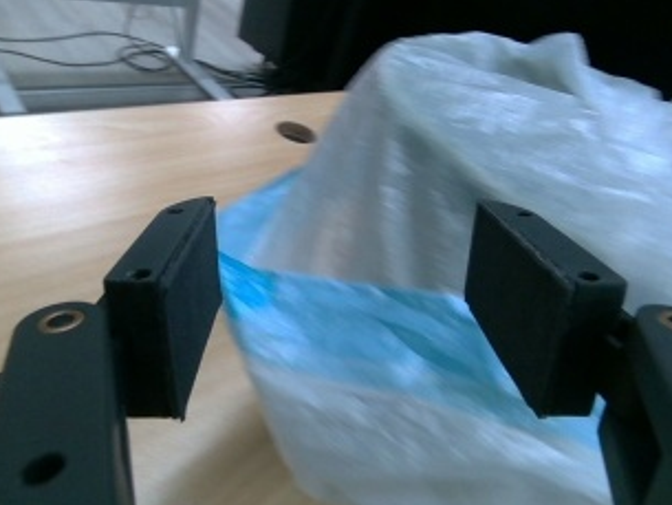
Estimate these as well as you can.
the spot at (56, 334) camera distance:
0.069 m
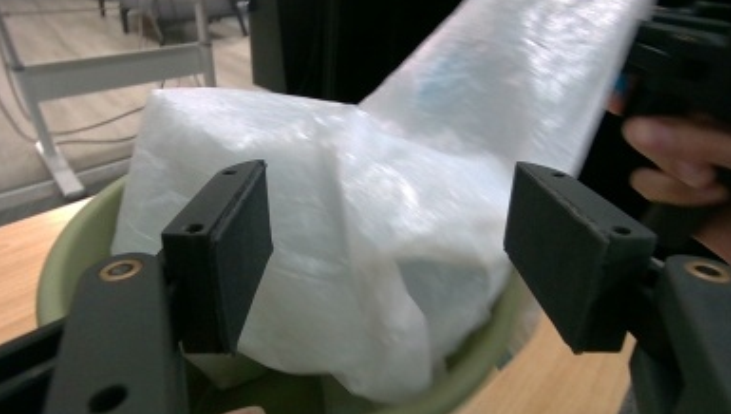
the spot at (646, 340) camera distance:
0.071 m
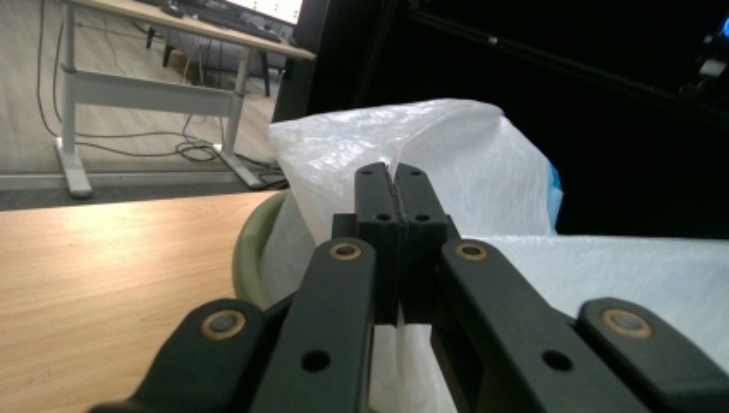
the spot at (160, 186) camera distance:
1.702 m
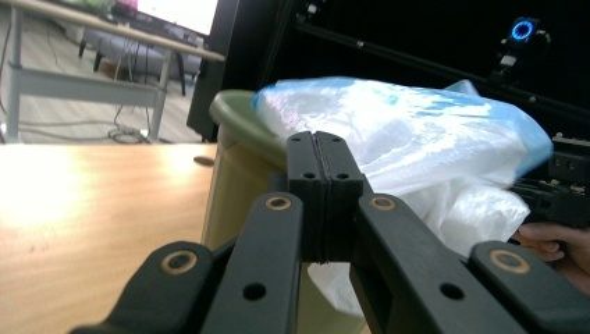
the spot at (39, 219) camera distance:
0.323 m
